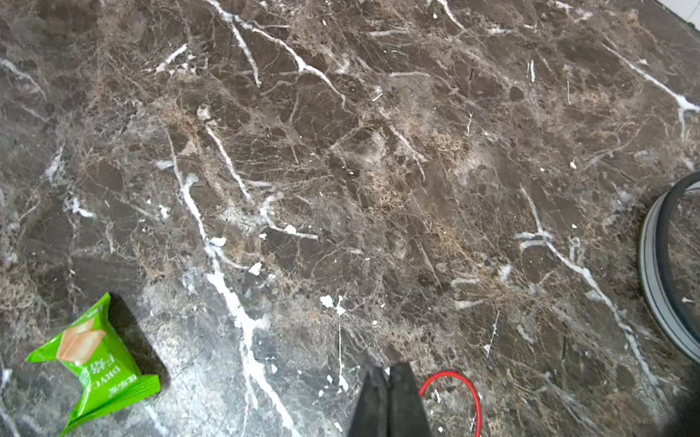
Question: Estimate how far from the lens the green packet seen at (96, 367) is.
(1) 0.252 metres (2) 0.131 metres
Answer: 1

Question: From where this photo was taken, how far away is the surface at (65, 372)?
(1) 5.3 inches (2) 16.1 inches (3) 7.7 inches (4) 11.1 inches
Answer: 4

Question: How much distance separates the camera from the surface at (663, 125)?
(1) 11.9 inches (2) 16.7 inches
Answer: 1

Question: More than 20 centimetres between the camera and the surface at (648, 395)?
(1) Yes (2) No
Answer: 1

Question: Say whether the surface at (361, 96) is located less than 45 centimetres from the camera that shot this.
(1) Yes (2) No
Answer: 1

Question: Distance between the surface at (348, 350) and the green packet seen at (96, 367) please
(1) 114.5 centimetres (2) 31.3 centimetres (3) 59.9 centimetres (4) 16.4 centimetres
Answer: 4

